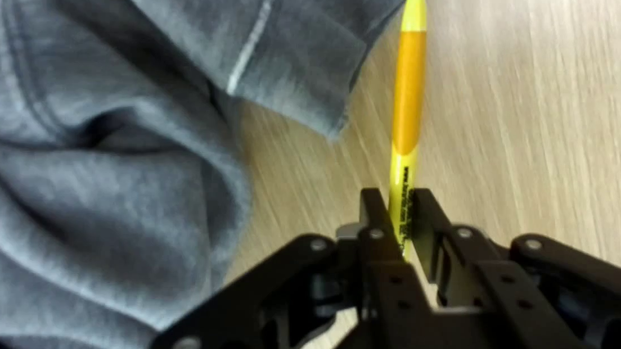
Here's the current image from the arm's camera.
Judging by eye, the spot at (467, 264) is 11 cm from the camera.
Comparing how far the spot at (459, 148) and the spot at (451, 263) are from the camera, the nearer is the spot at (451, 263).
distance from the spot at (540, 196) to the spot at (467, 264) is roughly 12 cm
Of the spot at (540, 196) and the spot at (336, 109), the camera is farther from the spot at (540, 196).
The distance between the lens and the spot at (457, 194) is 20 cm.
Measured from the camera, the spot at (609, 320) is 10 cm away.
The segment joining the spot at (451, 263) and the spot at (457, 194) has a length of 9 cm.
